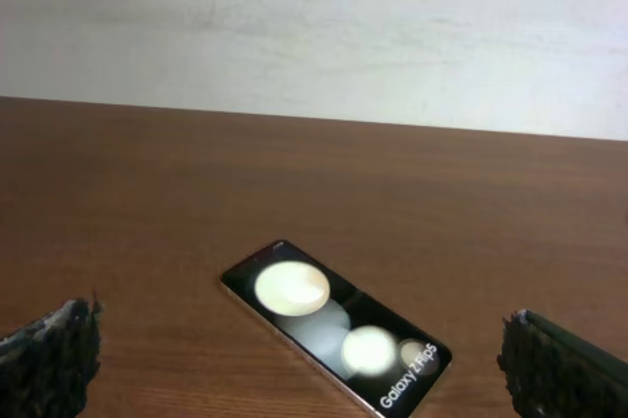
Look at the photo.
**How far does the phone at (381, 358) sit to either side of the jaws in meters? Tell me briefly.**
Roughly 0.047 m right.

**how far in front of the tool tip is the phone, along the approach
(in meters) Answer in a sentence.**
The phone is 0.132 m ahead.

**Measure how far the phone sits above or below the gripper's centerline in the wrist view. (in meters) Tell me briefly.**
Just 0.158 m down.

